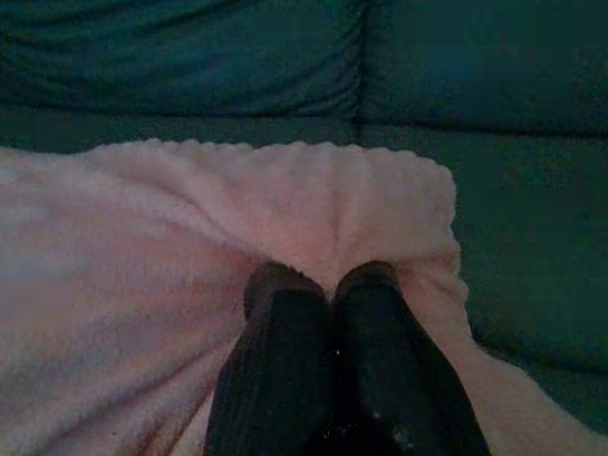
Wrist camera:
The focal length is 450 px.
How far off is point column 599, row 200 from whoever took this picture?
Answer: roughly 38.5 centimeters
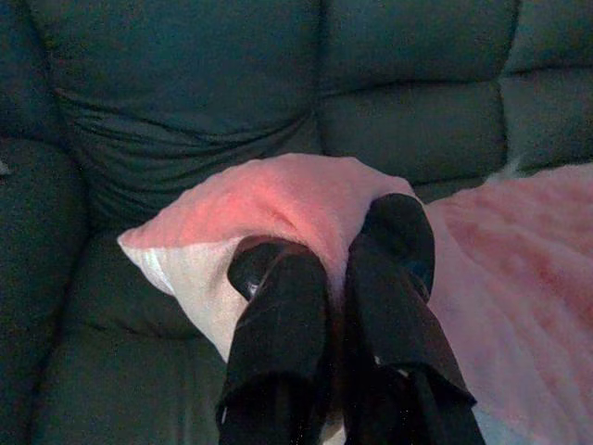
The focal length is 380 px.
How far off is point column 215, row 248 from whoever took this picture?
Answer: roughly 11.6 centimeters
